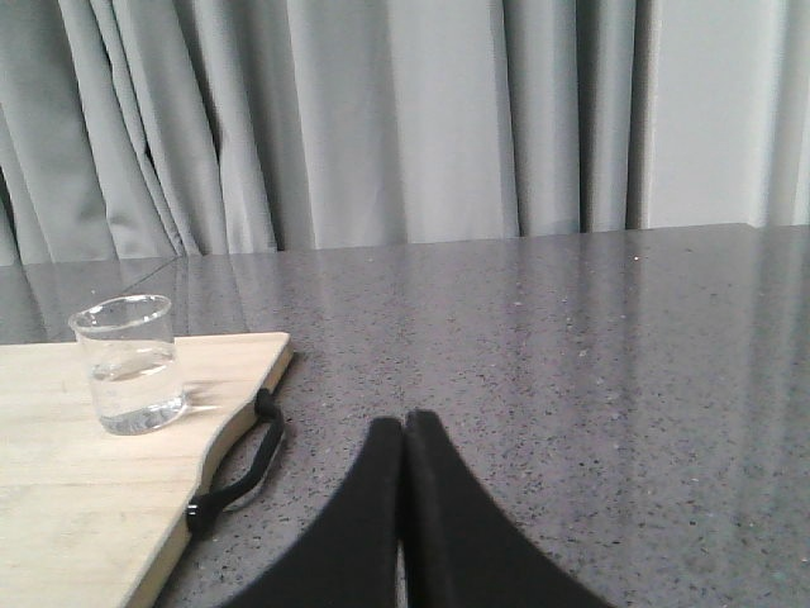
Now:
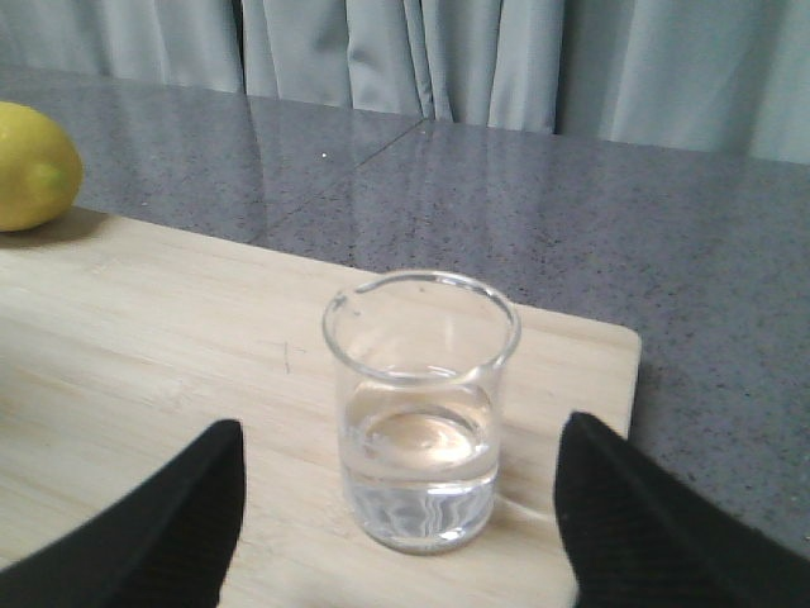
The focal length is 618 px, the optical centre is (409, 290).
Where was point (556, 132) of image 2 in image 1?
[279, 250]
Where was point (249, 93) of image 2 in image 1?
[25, 263]
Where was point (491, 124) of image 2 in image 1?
[231, 252]
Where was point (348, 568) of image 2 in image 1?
[103, 445]
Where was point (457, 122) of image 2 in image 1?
[205, 255]
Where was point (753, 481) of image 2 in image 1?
[342, 384]
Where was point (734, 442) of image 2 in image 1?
[339, 373]
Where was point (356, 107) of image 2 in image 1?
[121, 257]
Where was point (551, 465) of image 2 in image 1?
[221, 390]
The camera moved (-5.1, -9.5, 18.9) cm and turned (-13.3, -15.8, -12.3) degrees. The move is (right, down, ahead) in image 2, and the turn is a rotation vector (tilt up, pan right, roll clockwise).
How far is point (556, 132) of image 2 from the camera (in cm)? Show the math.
In image 1: (279, 250)
Lens distortion: small
With the camera's turn undone = (279, 250) rotated by (13.3, 15.8, 12.3) degrees = (477, 94)
Shift in x = 477 - 556 = -79 px
Pixels from centre = 477 - 409 = 68 px
Depth = (focal length * move right - pixels from centre * move ahead) / shift = (618 * (-5.1) - 68 * 18.9) / (-79) = (-3151.8 - 1285.2) / (-79) = -4437 / (-79) = 56.2 cm
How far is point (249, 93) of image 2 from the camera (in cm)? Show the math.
In image 1: (25, 263)
Lens distortion: small
With the camera's turn undone = (25, 263) rotated by (13.3, 15.8, 12.3) degrees = (246, 68)
Shift in y = 68 - 93 = -25 px
Pixels from centre = 68 - 290 = -222 px
Depth = (focal length * move down - pixels from centre * move ahead) / shift = (618 * (-9.5) - (-222) * 18.9) / (-25) = (-5871 - (-4195.8)) / (-25) = -1675.2 / (-25) = 67.0 cm
